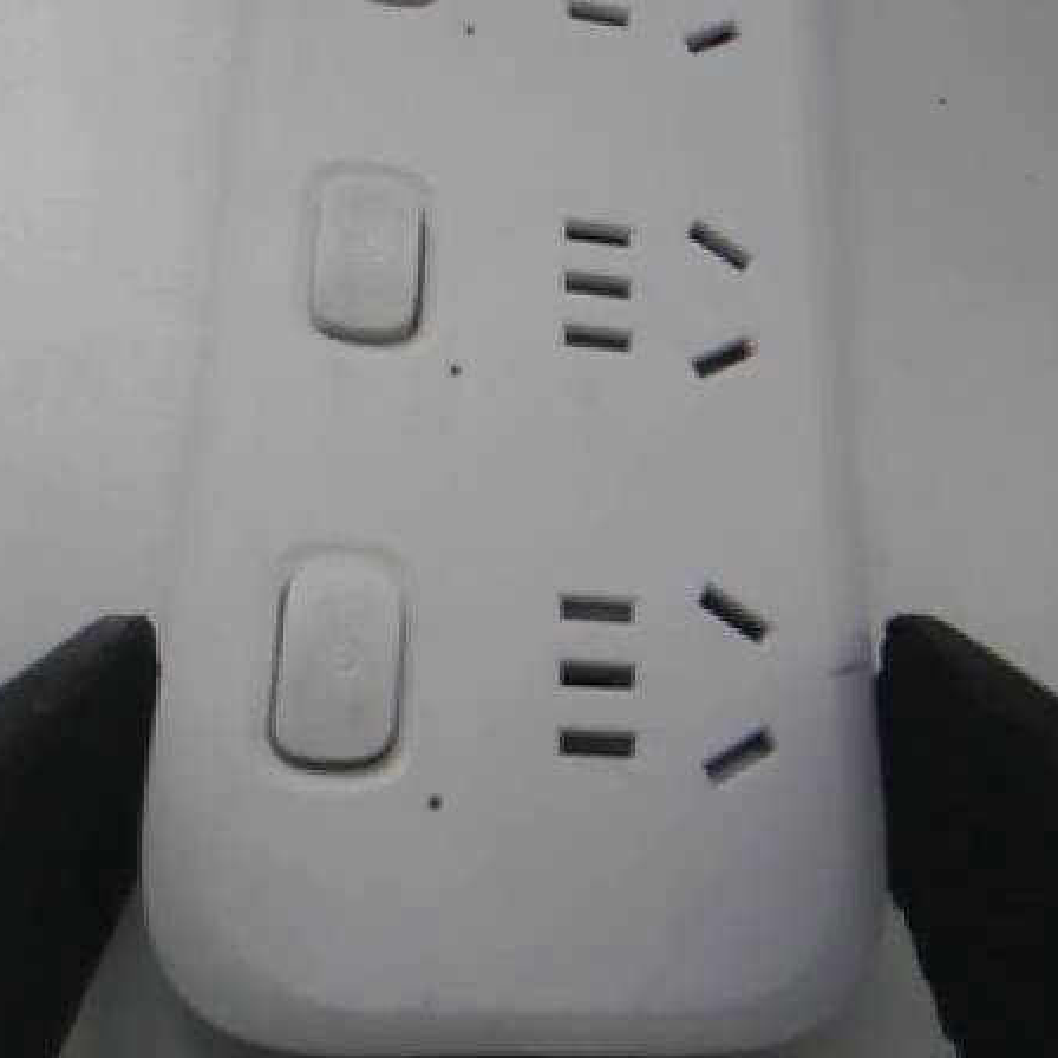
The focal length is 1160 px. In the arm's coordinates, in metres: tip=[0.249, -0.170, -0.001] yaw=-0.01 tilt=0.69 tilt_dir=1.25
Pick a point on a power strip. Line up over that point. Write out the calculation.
Power strip: pixel (511, 780)
Going straight down, the gripper lands at: (526, 748)
Gap right in the picture: about -0.005 m
Gap up in the picture: about -0.004 m
Picture right, in the arm's axes = (cos(yaw), sin(yaw)) = (cos(-0.01), sin(-0.01)) = (1.000, -0.010)
Picture up, in the arm's axes = (-sin(yaw), cos(yaw)) = (0.010, 1.000)
Move = gap right * picture right + gap up * picture up = -0.005 * (1.000, -0.010) + (-0.004) * (0.010, 1.000) = (-0.005, -0.004) m
Goal = tip + move = (0.249, -0.170) + (-0.005, -0.004) = (0.244, -0.174) m
Length of the move = sqrt((-0.005)^2 + (-0.004)^2) = 0.006 m
Lined up before moving (within 0.02 m)? 0.006 < 0.02, so yes
